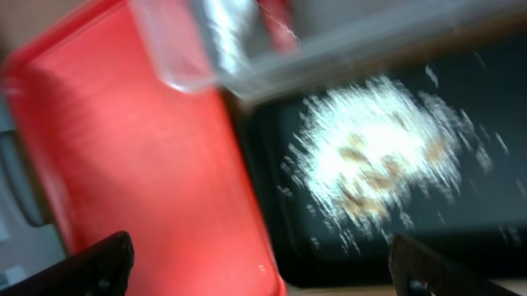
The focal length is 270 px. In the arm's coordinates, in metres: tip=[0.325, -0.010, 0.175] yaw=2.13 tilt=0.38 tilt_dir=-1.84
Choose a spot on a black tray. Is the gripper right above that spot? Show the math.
Black tray: at (480, 237)
Going straight down, the gripper lands at: (309, 156)
Gap right in the image ≈ 0.153 m
Gap up in the image ≈ -0.064 m
Image right, in the arm's axes = (cos(yaw), sin(yaw)) = (cos(2.13), sin(2.13)) = (-0.531, 0.848)
Image up, in the arm's axes = (-sin(yaw), cos(yaw)) = (-0.848, -0.531)
Move = gap right × image right + gap up × image up = 0.153 × (-0.531, 0.848) + (-0.064) × (-0.848, -0.531) = (-0.027, 0.164) m
Goal = tip + move = (0.325, -0.010) + (-0.027, 0.164) = (0.298, 0.154) m
Distance to move = √((-0.027)² + 0.164²) = 0.166 m
Lined up (within 0.02 m)? 0.166 ≥ 0.02, so no
